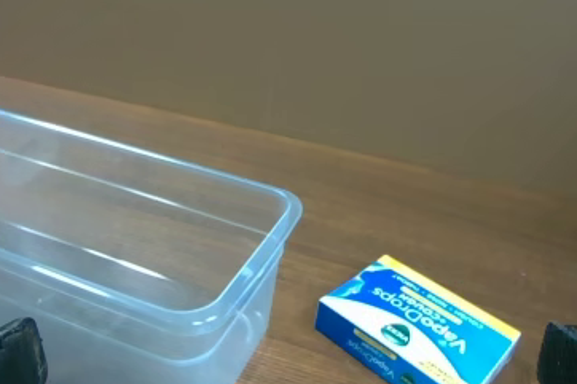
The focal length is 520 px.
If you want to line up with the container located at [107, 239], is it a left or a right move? Left.
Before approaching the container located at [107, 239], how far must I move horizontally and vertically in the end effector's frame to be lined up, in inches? 6.1in left / 5.9in down.
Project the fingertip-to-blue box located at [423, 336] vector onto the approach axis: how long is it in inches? ~7.1in.
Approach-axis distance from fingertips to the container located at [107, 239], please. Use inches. ~10.3in.
